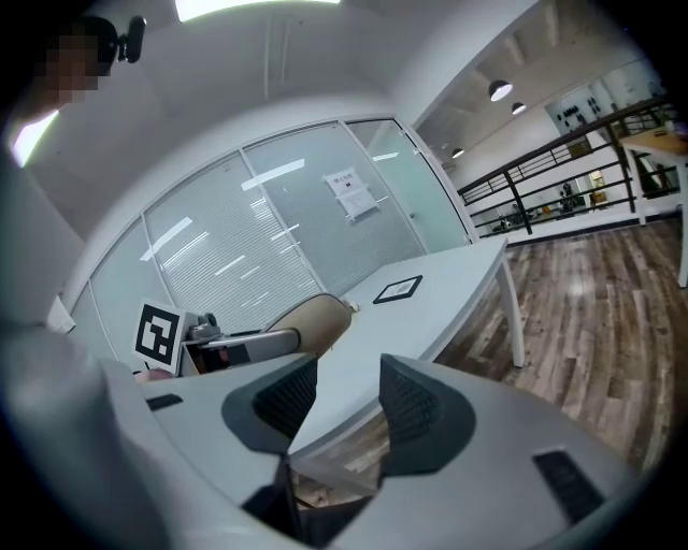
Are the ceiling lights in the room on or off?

The ceiling lights are on.

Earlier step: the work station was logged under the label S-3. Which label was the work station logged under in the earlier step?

S-3

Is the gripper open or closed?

Open

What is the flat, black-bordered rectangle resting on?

The white table

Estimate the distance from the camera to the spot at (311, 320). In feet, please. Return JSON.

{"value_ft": 0.7}

